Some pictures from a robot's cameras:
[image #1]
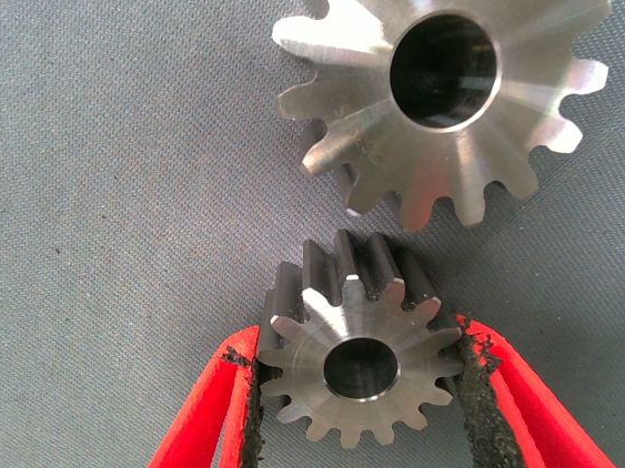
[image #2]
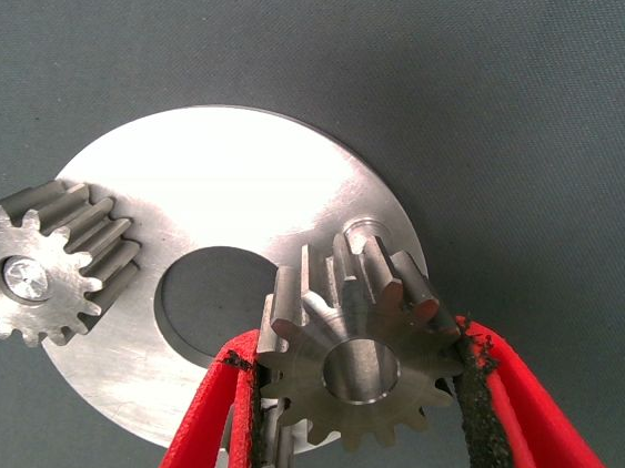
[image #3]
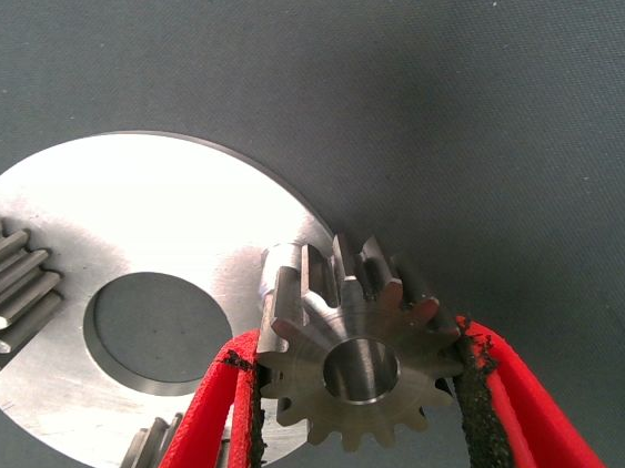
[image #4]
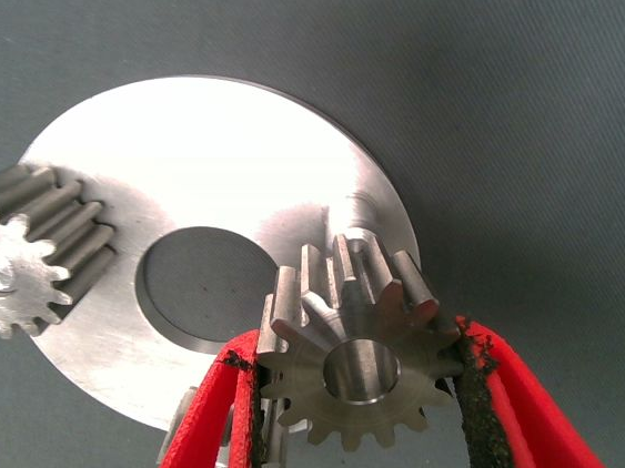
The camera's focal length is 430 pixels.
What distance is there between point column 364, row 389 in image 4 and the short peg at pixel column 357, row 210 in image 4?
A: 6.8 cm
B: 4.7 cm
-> B
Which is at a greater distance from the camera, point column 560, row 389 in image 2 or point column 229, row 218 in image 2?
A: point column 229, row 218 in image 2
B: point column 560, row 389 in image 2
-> B
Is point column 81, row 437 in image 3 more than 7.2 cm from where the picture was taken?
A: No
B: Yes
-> B
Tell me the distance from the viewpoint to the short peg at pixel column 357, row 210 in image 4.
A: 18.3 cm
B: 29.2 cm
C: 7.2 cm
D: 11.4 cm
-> D
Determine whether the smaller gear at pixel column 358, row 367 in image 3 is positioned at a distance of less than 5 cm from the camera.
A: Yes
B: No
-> B
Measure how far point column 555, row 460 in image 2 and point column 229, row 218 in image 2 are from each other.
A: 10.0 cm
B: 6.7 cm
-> A
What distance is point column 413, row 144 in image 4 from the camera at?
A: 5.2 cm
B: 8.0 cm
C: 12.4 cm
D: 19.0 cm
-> C
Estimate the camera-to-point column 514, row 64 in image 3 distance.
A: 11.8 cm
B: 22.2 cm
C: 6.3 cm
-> A
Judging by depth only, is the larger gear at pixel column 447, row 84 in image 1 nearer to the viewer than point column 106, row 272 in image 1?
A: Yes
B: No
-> A
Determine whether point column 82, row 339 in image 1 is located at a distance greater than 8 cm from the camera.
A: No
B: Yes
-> B
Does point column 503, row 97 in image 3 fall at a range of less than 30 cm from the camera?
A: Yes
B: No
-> A
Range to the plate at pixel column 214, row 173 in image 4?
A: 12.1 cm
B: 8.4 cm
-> A
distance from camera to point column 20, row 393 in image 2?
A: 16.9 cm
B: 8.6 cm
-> A
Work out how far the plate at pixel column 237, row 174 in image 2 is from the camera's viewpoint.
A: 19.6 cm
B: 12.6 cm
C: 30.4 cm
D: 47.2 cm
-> B
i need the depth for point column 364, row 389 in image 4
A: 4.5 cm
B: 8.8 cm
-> B
